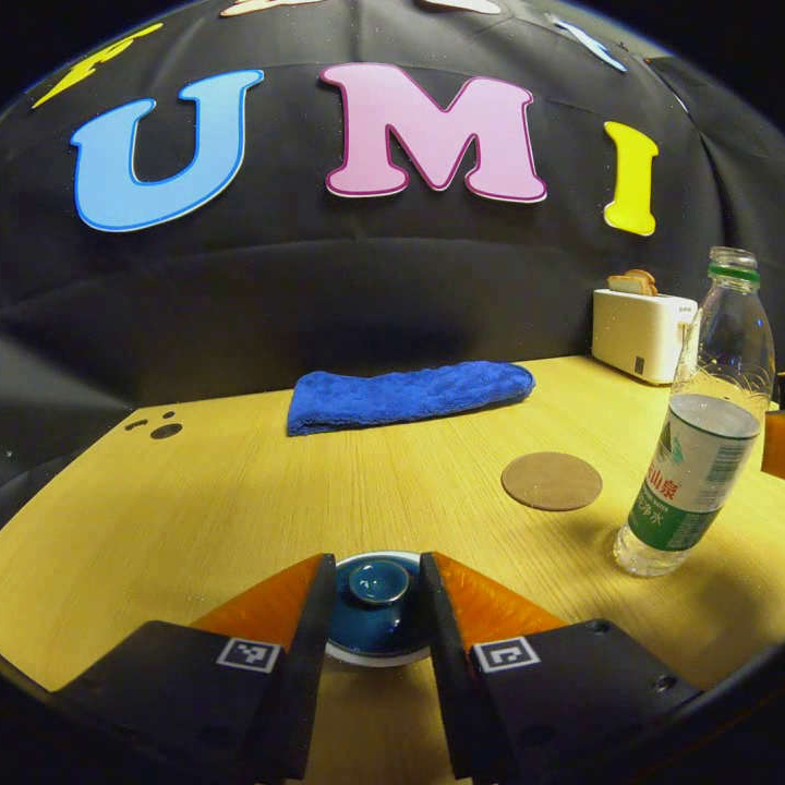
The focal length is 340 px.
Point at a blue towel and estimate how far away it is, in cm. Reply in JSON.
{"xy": [336, 401], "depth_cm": 48.5}
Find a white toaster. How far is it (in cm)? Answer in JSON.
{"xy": [641, 325], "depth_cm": 43.7}
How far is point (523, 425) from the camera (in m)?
0.40
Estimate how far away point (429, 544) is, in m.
0.23
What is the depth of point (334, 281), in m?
0.49
